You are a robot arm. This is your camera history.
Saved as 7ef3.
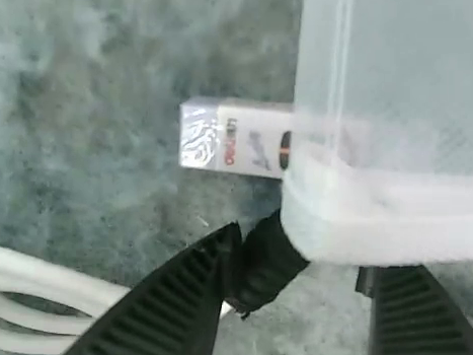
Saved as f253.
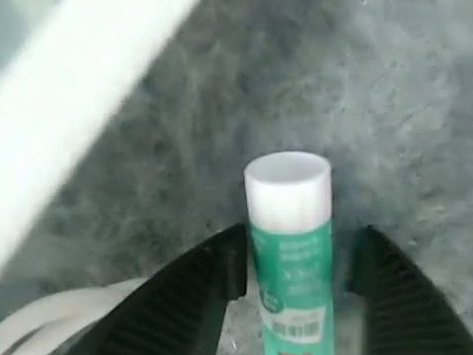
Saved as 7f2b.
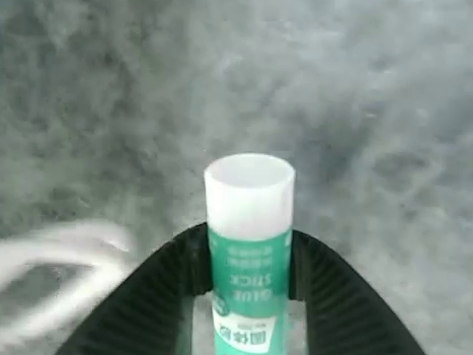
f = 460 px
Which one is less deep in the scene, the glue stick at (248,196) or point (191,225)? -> the glue stick at (248,196)
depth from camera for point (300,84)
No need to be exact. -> 5 inches
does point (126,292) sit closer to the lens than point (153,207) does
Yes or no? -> yes
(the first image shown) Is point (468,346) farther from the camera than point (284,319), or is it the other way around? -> point (284,319)
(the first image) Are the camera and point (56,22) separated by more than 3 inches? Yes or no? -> yes
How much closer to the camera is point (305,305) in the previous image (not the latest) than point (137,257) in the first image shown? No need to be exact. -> 1 inch
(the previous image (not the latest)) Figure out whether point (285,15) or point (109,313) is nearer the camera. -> point (109,313)
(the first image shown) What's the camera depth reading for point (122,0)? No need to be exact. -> 5 inches
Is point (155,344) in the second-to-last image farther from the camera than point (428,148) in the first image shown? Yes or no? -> no
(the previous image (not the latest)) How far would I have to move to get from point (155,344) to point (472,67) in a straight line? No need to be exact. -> 4 inches
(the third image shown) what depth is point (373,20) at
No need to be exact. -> 5 inches
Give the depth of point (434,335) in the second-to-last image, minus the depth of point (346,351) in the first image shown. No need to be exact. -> -2 inches
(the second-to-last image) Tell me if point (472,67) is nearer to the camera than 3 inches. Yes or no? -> no
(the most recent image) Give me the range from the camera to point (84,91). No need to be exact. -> 5 inches
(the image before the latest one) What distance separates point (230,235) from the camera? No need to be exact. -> 5 inches
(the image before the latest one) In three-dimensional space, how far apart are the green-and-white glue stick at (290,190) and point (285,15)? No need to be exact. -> 2 inches
